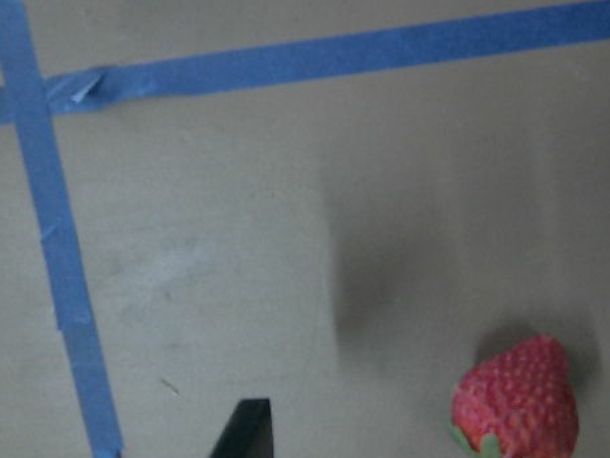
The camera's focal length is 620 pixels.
Figure out whether the red strawberry near x=515, y=414 lies left or right of the hand. Right.
